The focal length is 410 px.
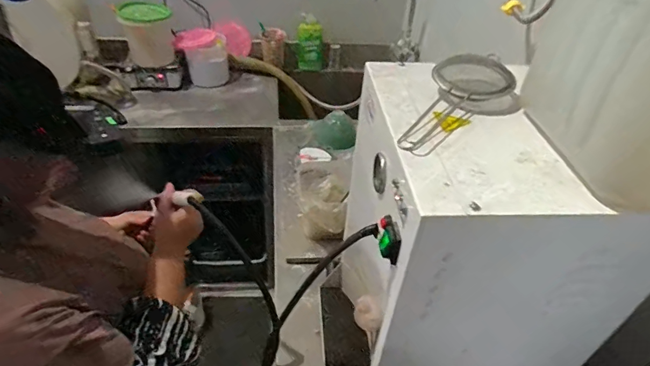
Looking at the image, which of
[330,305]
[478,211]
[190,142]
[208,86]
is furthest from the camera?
[208,86]

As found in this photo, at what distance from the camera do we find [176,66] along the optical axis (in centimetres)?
148.8

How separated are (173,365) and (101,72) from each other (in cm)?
106.7

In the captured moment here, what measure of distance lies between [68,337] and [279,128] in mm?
960

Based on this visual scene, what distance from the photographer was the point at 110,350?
0.559 meters

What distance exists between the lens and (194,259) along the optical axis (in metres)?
1.688

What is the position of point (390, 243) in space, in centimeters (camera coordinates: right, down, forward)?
(6.6, 6.1, 41.5)

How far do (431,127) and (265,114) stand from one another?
3.572ft

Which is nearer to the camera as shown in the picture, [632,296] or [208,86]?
[632,296]

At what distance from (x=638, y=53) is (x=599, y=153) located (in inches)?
3.21

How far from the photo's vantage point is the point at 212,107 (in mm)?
1423

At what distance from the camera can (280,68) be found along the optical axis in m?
1.667

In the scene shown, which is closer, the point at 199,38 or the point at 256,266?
the point at 199,38

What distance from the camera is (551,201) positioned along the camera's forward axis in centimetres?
37.1

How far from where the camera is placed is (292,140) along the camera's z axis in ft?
4.383

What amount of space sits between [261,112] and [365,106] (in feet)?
3.045

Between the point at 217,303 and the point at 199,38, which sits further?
the point at 217,303

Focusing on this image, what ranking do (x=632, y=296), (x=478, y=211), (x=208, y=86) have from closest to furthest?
(x=478, y=211)
(x=632, y=296)
(x=208, y=86)

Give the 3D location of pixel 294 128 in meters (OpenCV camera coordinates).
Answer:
(-0.101, -0.178, 1.379)

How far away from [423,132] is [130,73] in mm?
1301

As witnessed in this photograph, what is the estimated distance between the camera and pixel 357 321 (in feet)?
2.286

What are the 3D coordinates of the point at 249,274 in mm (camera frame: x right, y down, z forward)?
(-335, 406, 1819)

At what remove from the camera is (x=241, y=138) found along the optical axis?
4.664ft
